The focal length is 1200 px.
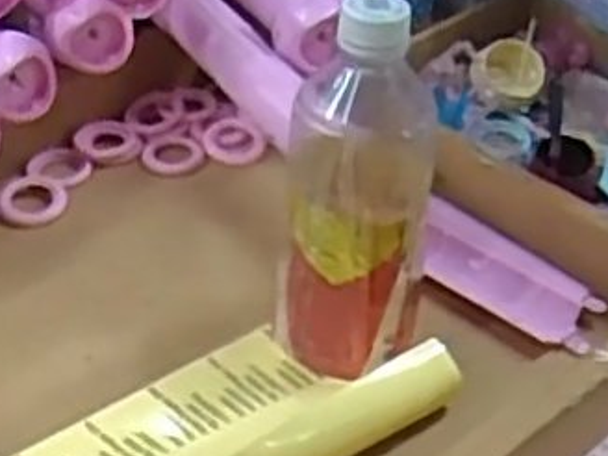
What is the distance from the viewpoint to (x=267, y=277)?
634mm

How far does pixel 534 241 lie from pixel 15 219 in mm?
288

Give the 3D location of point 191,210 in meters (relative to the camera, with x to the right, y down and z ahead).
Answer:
(-0.064, -0.010, 0.687)

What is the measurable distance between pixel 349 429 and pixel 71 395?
135 mm

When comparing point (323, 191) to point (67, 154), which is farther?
point (67, 154)

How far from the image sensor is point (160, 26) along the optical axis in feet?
2.343

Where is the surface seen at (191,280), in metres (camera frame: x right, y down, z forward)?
(-0.059, 0.028, 0.637)

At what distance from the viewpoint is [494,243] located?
64.9cm

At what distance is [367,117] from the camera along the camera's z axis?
53.8cm

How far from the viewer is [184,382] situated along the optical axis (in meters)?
0.569

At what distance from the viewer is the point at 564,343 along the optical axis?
0.606 meters

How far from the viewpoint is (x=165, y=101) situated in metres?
0.751

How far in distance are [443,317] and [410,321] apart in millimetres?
28

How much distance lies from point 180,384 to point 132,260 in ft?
0.337

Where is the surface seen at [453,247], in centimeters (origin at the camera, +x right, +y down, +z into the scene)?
(8.1, 1.1, 64.7)

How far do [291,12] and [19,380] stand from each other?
0.256 m

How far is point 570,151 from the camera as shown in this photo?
0.699 metres

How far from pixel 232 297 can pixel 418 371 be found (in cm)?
11.6

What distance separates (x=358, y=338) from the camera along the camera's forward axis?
1.851ft
